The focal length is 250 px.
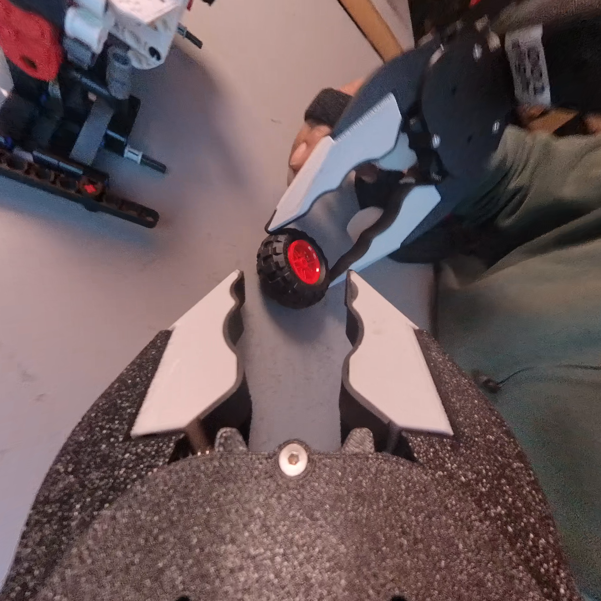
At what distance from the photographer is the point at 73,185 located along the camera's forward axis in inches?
4.40

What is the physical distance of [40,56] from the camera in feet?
0.297

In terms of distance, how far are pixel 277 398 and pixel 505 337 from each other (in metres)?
0.232

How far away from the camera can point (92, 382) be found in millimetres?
110

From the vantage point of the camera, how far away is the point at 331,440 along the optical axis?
17.5 cm

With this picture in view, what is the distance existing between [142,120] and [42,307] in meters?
0.124

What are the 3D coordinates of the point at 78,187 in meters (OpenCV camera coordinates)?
(-0.097, -0.049, 0.110)

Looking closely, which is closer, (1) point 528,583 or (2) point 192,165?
(1) point 528,583

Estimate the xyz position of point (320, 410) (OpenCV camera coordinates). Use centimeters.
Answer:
(1.4, 7.7, 17.7)

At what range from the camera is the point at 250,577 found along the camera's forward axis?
1.51 inches

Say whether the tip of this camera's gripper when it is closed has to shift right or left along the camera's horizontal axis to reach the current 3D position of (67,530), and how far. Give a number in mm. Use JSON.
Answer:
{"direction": "left", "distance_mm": 42}

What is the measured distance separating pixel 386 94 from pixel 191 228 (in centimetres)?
13.5

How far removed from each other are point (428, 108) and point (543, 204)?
0.804ft

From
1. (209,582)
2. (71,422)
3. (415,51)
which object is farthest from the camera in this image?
(415,51)

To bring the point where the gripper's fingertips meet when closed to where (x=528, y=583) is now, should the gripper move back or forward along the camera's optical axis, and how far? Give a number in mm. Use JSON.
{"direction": "back", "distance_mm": 115}

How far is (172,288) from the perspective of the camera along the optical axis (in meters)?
0.140

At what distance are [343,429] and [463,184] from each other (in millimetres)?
191

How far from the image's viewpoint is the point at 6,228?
0.106 meters

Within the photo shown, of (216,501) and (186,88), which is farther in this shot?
(186,88)

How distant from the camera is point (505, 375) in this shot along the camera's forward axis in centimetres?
23.5

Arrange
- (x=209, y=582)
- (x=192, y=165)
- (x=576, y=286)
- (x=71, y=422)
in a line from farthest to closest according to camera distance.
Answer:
(x=576, y=286), (x=192, y=165), (x=71, y=422), (x=209, y=582)

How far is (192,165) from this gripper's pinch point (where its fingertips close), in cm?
10.6

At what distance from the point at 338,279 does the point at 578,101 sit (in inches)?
5.65

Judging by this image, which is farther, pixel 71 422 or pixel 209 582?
pixel 71 422

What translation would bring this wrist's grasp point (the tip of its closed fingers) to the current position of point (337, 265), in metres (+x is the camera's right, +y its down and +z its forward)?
(0.028, -0.012, 0.035)

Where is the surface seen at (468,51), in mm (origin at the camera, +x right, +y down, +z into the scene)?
(90, -134, 135)

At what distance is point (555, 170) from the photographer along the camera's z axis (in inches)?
11.02
